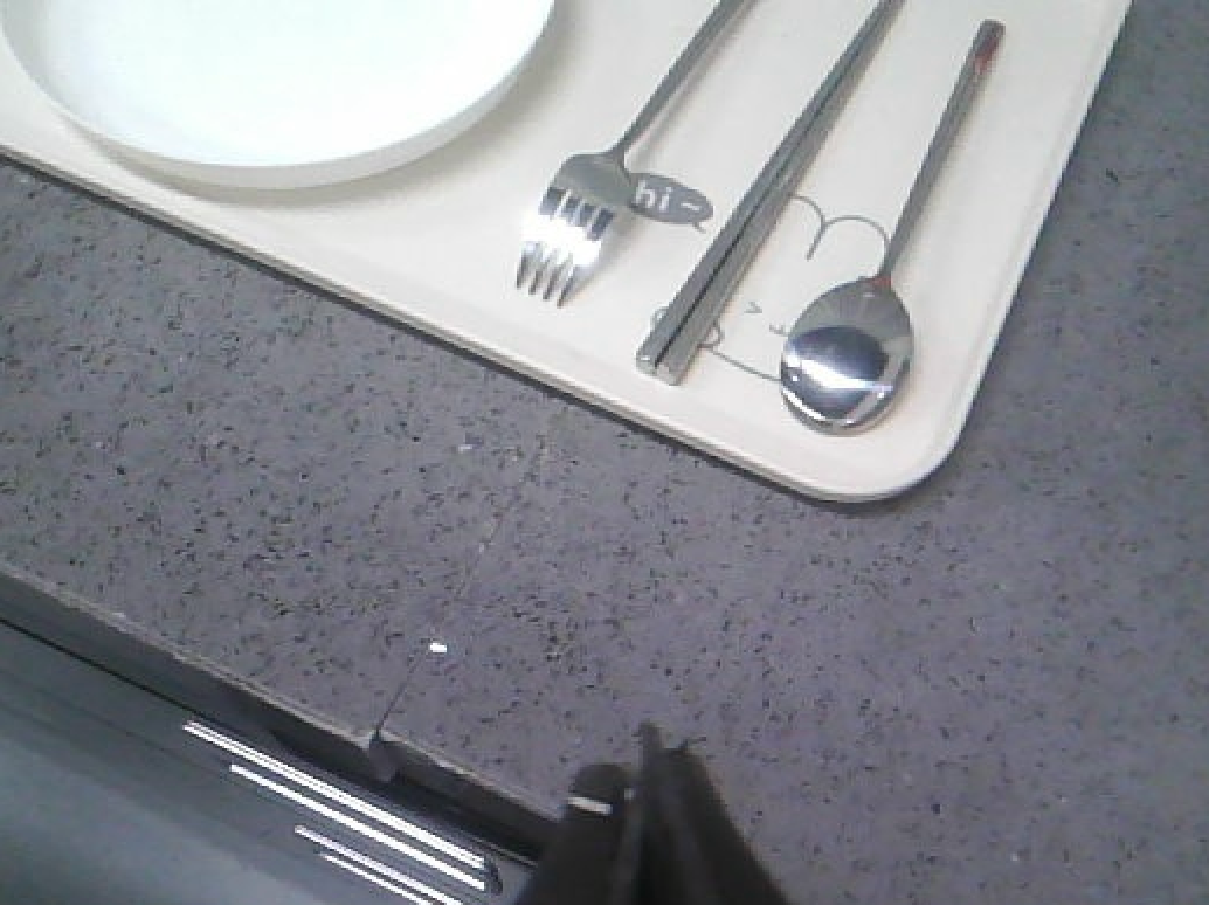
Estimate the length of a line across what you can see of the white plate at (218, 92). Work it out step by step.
True span ≈ 14.4 cm
Edges: (47, 93), (501, 93)
Apparent span = 501 - 47 = 454 px
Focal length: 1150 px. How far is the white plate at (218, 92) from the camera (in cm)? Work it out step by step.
Distance from the camera = focal length · true span / apparent span = 1150 · 14.4 / 454 = 36.5 cm
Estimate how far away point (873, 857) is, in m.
0.286
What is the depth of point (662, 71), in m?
0.397
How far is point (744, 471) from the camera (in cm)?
33.3
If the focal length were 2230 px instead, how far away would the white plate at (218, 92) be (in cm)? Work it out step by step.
Distance from the camera = focal length · true span / apparent span = 2230 · 14.4 / 454 = 70.7 cm
